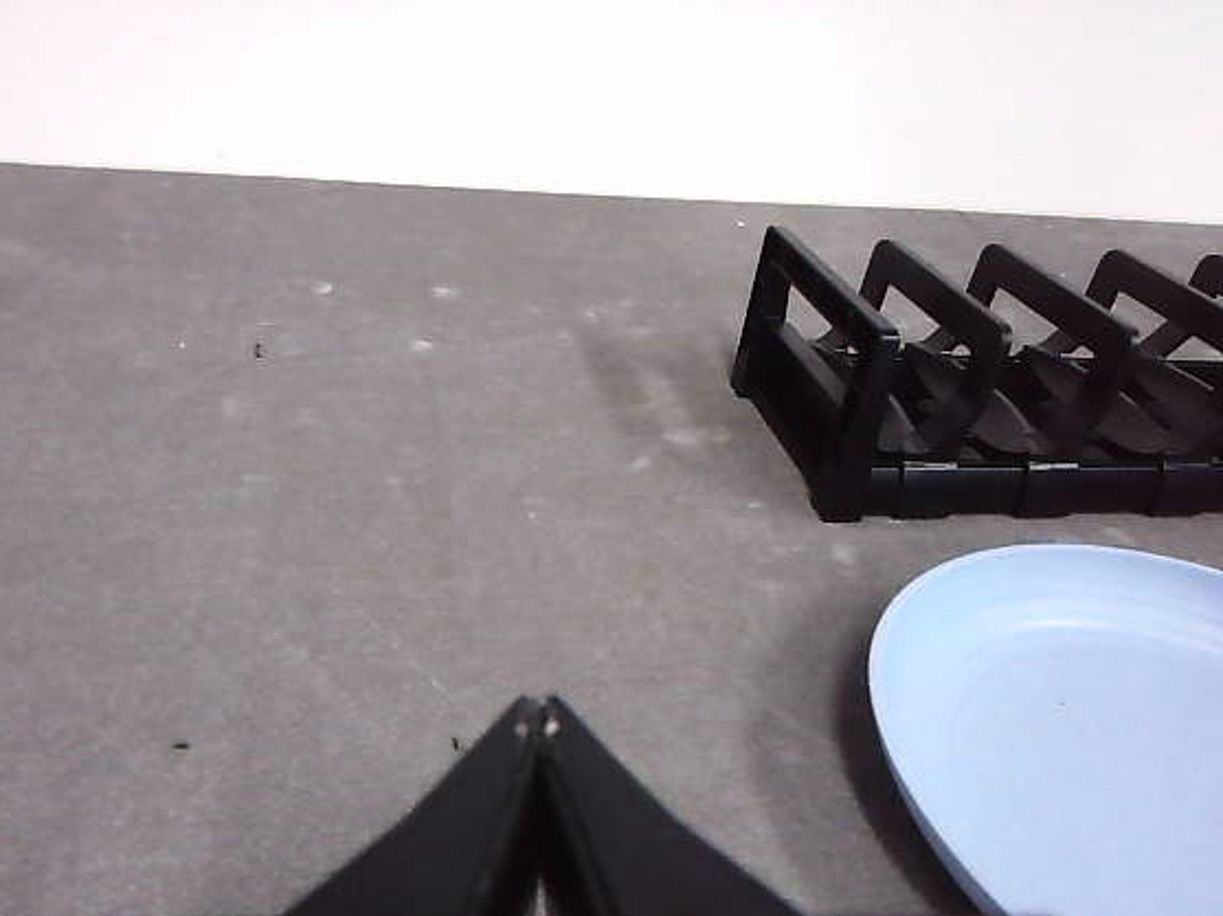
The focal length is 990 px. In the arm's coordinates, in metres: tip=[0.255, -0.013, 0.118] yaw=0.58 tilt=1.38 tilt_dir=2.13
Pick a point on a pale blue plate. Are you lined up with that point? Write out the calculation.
Pale blue plate: at (1044, 675)
Where the gripper would land if lowered vertically: below the picture
Error right in the picture ≈ 0.171 m
Error up in the picture ≈ 0.148 m
Picture right, in the arm's axes = (cos(yaw), sin(yaw)) = (cos(0.58), sin(0.58)) = (0.836, 0.548)
Picture up, in the arm's axes = (-sin(yaw), cos(yaw)) = (-0.548, 0.836)
Move = error right · picture right + error up · picture up = 0.171 · (0.836, 0.548) + 0.148 · (-0.548, 0.836) = (0.062, 0.217) m
Target = tip + move = (0.255, -0.013) + (0.062, 0.217) = (0.317, 0.204) m
Distance to move = √(0.062² + 0.217²) = 0.226 m
Lined up (within 0.02 m)? 0.226 ≥ 0.02, so no
